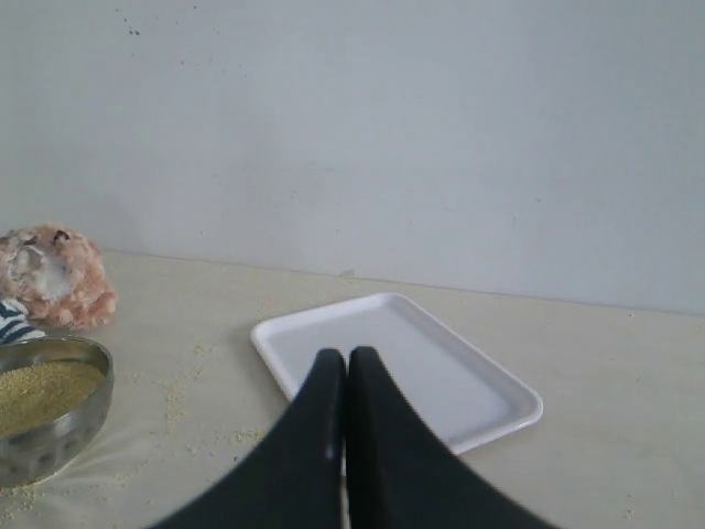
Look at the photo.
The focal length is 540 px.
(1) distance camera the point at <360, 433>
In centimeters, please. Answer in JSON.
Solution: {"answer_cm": 8.7}
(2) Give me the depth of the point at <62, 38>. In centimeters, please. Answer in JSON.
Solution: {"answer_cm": 70.4}
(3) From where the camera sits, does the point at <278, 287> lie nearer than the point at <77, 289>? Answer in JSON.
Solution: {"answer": false}
